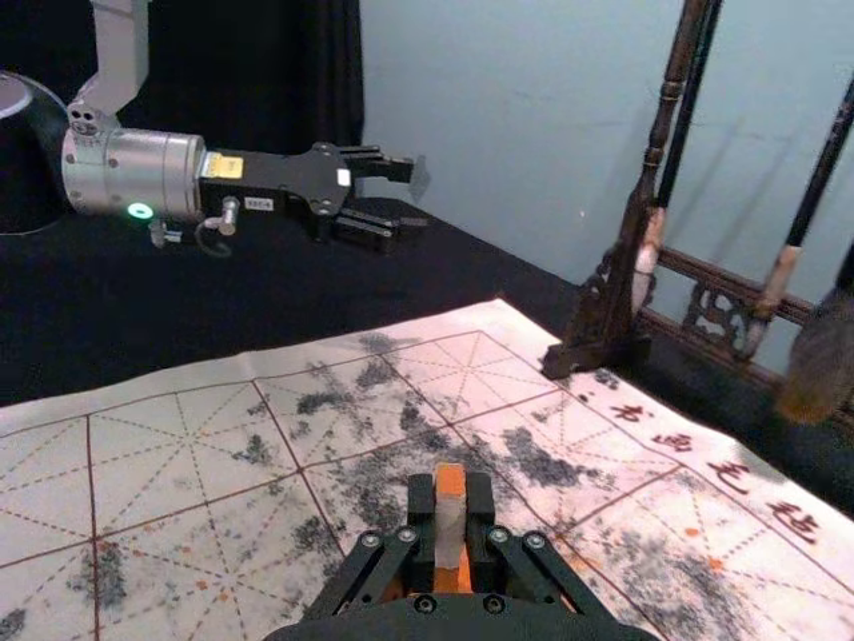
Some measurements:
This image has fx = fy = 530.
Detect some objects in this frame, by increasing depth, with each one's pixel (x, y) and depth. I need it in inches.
1. calligraphy brush: [819, 378]; 9.7 in
2. calligraphy brush: [774, 287]; 10.9 in
3. calligraphy brush: [646, 262]; 13.6 in

